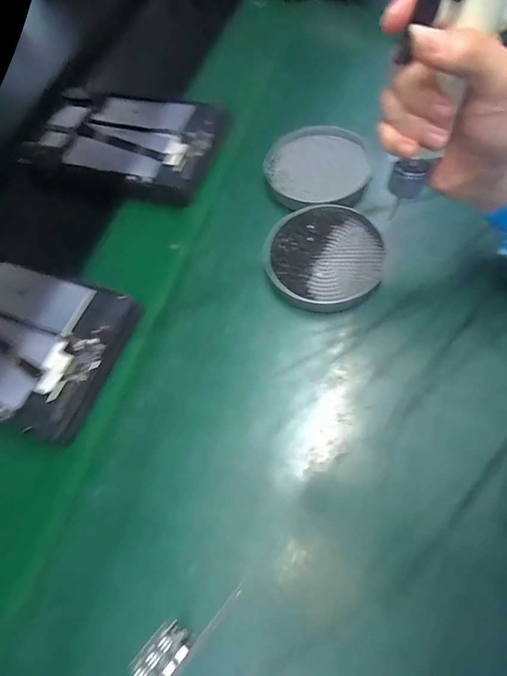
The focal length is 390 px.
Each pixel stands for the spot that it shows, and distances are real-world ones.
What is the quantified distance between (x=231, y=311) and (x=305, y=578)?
23.5 cm

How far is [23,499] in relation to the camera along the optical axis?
0.322m

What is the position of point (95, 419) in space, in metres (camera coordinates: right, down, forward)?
(-0.139, 0.072, 0.340)

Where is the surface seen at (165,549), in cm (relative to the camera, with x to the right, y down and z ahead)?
(-6.9, 16.5, 30.2)

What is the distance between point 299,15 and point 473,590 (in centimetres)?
75.1

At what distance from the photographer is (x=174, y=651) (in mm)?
271

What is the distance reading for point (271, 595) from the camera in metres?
0.292

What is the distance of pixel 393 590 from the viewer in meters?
0.292

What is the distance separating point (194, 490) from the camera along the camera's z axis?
324 mm

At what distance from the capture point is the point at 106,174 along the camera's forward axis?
0.466m

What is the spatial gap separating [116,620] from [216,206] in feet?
1.303

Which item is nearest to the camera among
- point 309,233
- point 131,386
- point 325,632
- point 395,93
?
point 395,93

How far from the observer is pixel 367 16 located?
555 millimetres

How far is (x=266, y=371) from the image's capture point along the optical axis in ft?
1.172

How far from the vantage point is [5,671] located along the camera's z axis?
0.909ft

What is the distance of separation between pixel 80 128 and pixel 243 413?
0.438 meters

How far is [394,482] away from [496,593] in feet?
0.316

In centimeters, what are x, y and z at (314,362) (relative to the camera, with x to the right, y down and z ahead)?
(5.6, 2.3, 35.2)

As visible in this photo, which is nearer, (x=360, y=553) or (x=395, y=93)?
(x=395, y=93)

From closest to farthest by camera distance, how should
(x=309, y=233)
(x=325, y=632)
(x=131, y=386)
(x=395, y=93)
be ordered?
(x=395, y=93) < (x=325, y=632) < (x=131, y=386) < (x=309, y=233)

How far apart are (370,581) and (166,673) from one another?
0.160m

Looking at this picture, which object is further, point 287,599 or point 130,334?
point 130,334

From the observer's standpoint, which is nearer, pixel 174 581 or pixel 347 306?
pixel 174 581
